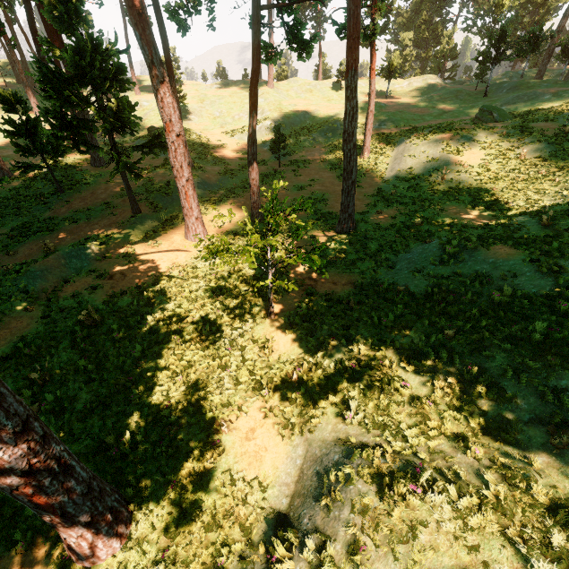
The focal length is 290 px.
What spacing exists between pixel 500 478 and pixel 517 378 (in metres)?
2.39

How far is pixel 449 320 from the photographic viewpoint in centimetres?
896

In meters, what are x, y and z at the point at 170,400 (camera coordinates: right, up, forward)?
(-3.59, -3.67, 9.06)

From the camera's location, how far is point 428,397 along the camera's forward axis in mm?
7268

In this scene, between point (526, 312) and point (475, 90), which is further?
point (475, 90)

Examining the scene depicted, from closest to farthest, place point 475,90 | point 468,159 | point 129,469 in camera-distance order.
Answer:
point 129,469 < point 468,159 < point 475,90

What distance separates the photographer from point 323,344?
32.1 ft

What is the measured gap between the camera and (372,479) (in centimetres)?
557

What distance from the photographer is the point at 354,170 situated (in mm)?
14790

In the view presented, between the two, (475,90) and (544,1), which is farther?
(544,1)

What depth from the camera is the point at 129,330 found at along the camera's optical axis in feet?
38.0

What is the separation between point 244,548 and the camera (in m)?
6.16

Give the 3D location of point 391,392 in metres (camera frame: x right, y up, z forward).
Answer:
(2.93, -2.96, 7.89)

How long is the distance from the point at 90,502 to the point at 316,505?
14.7 ft

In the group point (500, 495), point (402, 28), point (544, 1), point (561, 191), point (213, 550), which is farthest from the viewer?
point (402, 28)

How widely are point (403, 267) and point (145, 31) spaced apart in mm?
14119

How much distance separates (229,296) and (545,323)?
10735 mm

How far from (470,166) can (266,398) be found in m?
20.0

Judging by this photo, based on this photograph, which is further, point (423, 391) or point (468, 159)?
point (468, 159)

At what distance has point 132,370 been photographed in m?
10.1

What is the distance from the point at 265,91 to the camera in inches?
1641

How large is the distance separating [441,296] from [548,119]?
23.1 m

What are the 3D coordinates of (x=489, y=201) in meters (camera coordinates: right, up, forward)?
(11.71, 4.76, 16.33)
